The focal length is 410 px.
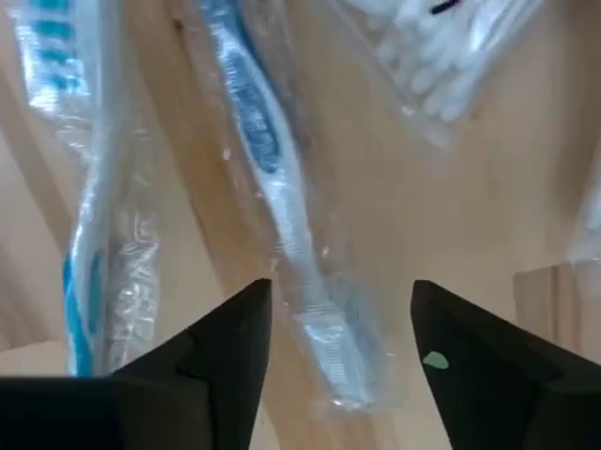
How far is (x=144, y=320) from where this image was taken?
13.3cm

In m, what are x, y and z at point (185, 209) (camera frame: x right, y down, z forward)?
(-0.033, -0.005, 0.119)

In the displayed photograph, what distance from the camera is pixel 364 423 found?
14.6cm

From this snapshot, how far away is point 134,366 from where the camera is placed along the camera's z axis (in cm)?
6.1

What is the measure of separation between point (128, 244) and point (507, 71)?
11.7cm

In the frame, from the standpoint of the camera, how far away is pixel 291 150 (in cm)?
10.9

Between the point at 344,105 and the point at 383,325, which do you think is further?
the point at 383,325

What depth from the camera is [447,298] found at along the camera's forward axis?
9.2 centimetres

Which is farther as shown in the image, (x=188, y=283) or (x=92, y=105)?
(x=188, y=283)

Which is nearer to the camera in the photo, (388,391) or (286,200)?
(286,200)

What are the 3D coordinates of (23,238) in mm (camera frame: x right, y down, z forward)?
(-84, 4, 123)

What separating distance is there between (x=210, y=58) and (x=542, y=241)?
10.8 centimetres

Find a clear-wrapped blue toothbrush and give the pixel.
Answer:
(283,236)

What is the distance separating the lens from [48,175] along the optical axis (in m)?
0.117

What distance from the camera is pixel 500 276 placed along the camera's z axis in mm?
125

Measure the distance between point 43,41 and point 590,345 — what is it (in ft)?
0.598

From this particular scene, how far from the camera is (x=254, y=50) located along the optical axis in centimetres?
10.3

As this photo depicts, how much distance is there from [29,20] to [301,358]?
4.72 inches
